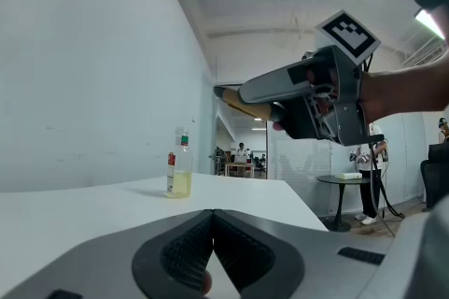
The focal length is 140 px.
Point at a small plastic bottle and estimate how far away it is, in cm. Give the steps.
Location: (178, 160)
Opposite edges: (168, 162), (191, 162)
Span in the image = 191 - 168 = 23 px
True span: about 6.5 cm
Depth = focal length * true span / span in the image = 140 * 6.5 / 23 = 39.6 cm
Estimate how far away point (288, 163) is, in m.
2.088
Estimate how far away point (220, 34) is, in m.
2.276
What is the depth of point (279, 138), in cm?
213.9
